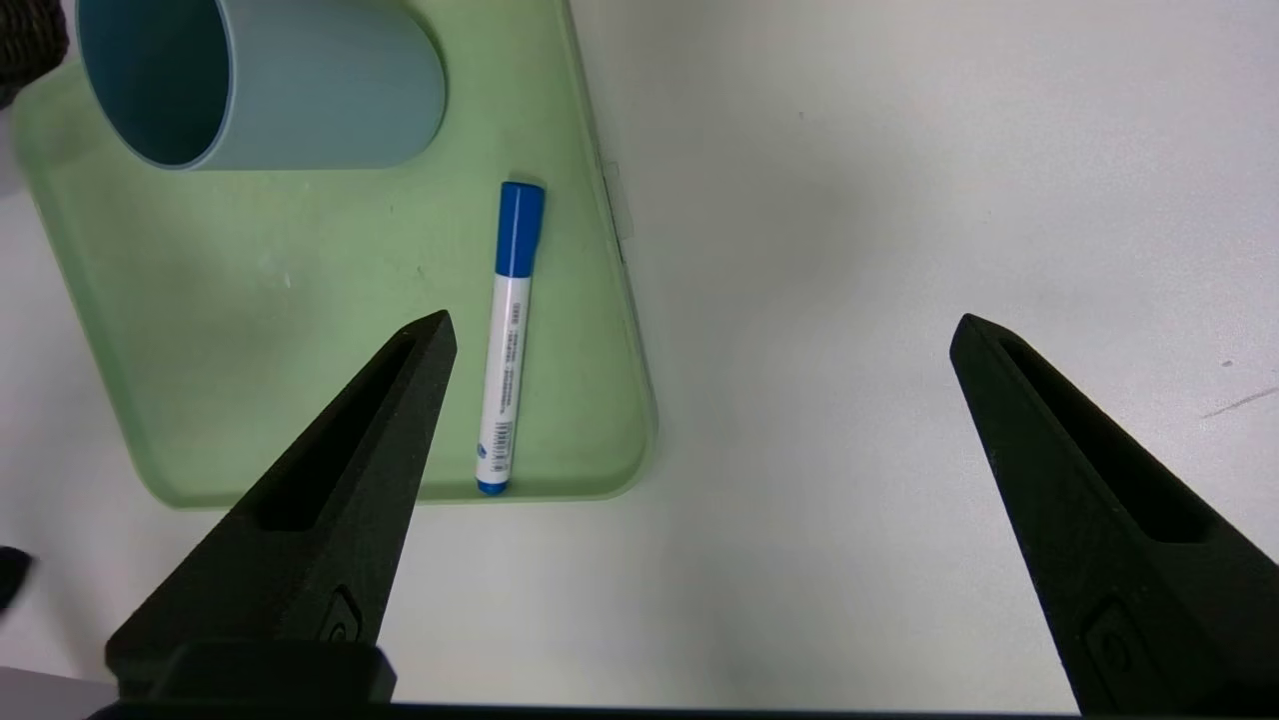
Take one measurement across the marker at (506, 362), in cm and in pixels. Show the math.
True size ≈ 14.4 cm
Edges: (494, 494), (524, 183)
Size in pixels = √((524 - 494)² + (494 - 183)²) = 312 px
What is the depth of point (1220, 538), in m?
0.068
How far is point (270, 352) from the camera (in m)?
0.365
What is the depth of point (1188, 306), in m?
0.201
